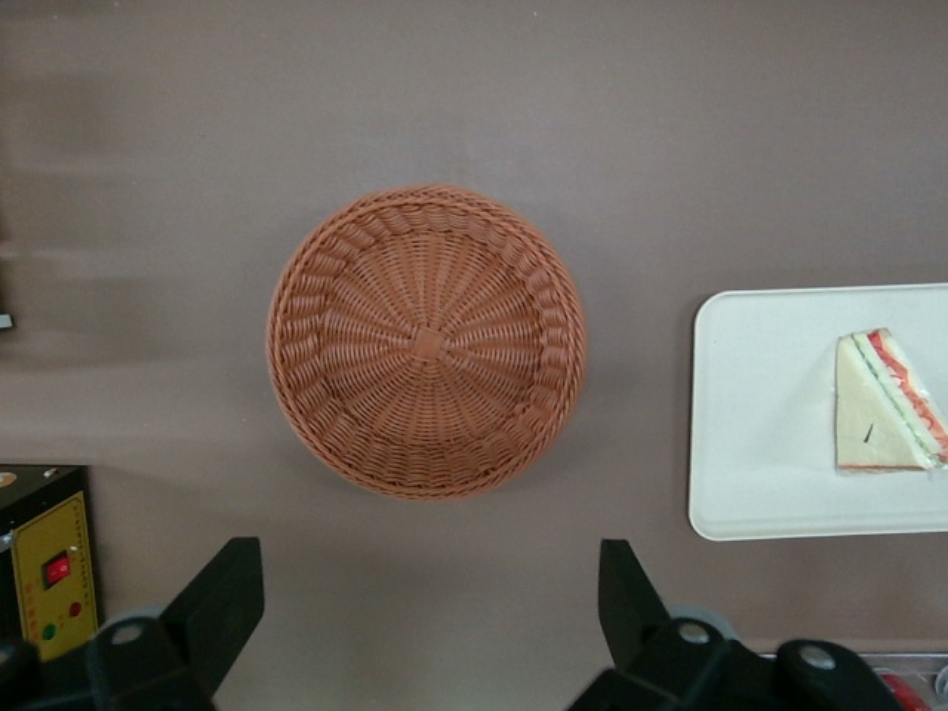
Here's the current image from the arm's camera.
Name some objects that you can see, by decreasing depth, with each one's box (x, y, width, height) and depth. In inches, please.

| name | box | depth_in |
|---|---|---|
| white rectangular tray | [689, 284, 259, 257] | 23.6 |
| brown wicker basket | [267, 185, 320, 314] | 22.3 |
| black and yellow box | [0, 465, 101, 196] | 21.6 |
| sandwich | [835, 329, 113, 142] | 20.8 |

